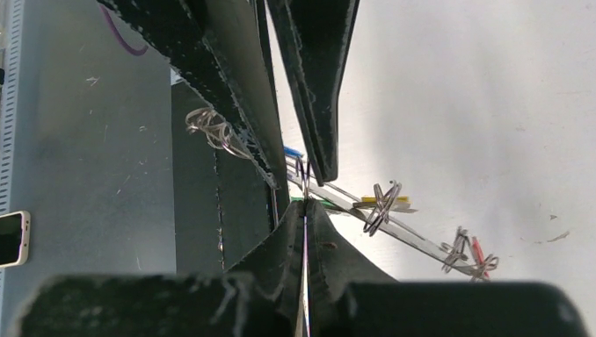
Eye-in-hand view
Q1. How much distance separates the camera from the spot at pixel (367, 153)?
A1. Roughly 0.379 meters.

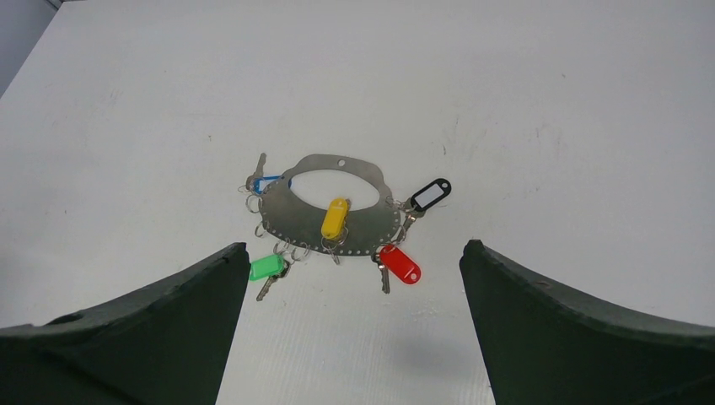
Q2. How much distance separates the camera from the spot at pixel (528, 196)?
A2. Roughly 0.374 meters.

